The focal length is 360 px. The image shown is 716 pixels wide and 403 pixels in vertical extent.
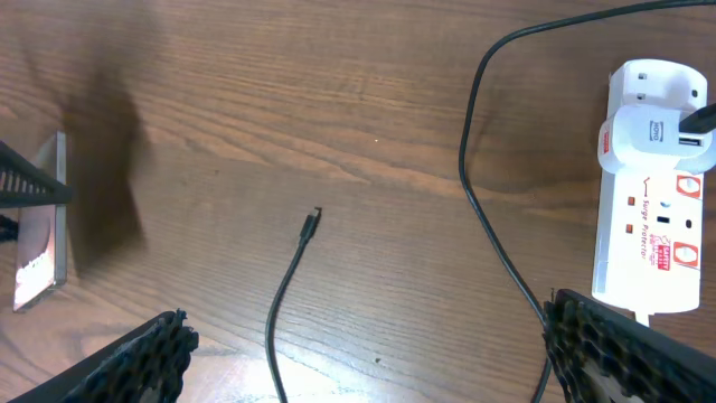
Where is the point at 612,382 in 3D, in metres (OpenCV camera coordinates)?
(0.047, 0.034, 0.066)

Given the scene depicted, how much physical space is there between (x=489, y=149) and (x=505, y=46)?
0.107 metres

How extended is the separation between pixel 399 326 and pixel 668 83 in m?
0.297

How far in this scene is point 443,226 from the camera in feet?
1.068

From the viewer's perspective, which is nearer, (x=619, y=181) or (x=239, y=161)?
(x=619, y=181)

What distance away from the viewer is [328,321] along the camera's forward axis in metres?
0.325

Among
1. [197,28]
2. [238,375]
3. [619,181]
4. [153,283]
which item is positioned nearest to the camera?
[619,181]

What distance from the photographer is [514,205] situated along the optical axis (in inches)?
12.56

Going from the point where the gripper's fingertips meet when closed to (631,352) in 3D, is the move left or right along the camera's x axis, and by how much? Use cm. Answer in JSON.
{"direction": "right", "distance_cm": 5.0}

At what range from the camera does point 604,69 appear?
33.1 cm

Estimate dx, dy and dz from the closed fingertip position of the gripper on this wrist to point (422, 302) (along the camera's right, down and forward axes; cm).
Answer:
(5.9, 5.4, 22.0)

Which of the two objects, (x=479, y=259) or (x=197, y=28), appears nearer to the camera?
(x=479, y=259)

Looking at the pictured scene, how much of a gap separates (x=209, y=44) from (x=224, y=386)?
0.361 metres

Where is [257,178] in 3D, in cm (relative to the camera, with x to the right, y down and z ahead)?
(-9.8, -2.1, 36.7)

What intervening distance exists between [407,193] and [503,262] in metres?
0.102

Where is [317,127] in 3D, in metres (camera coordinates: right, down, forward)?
(-0.038, -0.073, 0.368)

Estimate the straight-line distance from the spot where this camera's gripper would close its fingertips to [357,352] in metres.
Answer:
0.241

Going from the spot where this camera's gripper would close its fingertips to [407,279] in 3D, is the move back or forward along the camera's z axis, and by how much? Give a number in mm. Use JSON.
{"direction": "forward", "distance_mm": 226}

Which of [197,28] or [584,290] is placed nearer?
[584,290]

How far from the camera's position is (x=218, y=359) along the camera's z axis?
13.18 inches

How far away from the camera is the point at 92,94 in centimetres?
42.7

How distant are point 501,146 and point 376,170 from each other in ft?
0.384

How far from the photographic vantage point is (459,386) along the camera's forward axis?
11.64 inches

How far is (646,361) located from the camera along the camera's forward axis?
6.2 centimetres

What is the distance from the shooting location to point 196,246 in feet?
1.190

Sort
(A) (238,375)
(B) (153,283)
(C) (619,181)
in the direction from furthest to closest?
(B) (153,283) → (A) (238,375) → (C) (619,181)

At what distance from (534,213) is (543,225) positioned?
0.013 m
